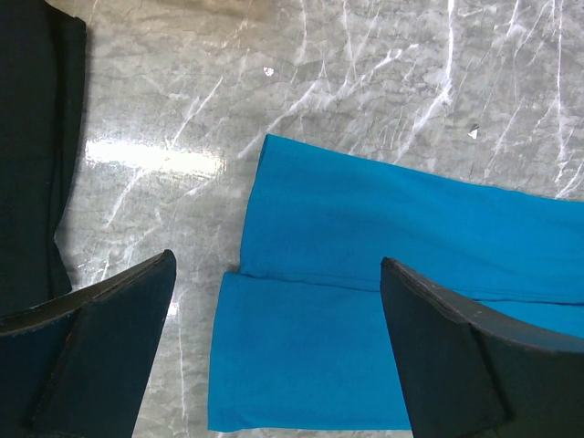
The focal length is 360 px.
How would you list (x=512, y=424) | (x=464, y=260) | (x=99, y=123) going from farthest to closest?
(x=464, y=260), (x=99, y=123), (x=512, y=424)

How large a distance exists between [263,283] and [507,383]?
21.5 centimetres

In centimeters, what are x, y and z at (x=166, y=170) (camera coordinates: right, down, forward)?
(-8.7, -3.6, 25.0)

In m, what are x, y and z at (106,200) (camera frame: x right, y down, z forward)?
(-0.126, -0.014, 0.243)

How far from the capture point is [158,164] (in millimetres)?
249

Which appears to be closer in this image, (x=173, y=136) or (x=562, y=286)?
(x=173, y=136)

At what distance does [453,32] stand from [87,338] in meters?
0.33

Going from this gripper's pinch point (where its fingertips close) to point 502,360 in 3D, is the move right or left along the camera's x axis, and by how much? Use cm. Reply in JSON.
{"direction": "right", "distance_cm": 4.4}

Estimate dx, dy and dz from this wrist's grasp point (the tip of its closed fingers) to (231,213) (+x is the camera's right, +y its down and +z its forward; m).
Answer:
(-0.037, -0.023, 0.112)

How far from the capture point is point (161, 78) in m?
0.24

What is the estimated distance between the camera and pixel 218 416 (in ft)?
0.88

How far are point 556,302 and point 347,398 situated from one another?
0.691 feet

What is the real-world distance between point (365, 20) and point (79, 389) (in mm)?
290

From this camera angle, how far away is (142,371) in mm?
119

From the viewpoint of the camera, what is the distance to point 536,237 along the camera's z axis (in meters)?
0.31

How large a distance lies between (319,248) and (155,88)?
16.4 centimetres

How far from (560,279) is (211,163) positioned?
323mm

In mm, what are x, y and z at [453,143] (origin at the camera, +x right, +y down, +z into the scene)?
(135, -64, 294)

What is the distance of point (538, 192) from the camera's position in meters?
0.32

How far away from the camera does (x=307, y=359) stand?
280 millimetres

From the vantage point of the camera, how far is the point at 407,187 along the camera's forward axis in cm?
28.5

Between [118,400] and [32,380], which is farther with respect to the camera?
[118,400]

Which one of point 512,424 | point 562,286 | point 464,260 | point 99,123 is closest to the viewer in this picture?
point 512,424

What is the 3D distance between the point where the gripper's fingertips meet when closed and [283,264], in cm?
12.1

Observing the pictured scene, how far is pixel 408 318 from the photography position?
0.373 feet

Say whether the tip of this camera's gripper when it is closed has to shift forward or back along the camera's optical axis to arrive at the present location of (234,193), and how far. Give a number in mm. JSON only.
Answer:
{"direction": "forward", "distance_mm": 111}

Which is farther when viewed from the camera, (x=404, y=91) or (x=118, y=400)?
(x=404, y=91)
